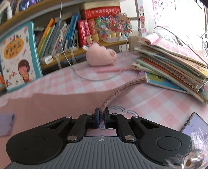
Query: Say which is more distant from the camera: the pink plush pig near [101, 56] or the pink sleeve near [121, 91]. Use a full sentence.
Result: For the pink plush pig near [101, 56] versus the pink sleeve near [121, 91], the deeper object is the pink plush pig.
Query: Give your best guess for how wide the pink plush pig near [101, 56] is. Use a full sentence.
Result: The width across the pink plush pig near [101, 56] works out to 10.5 centimeters.
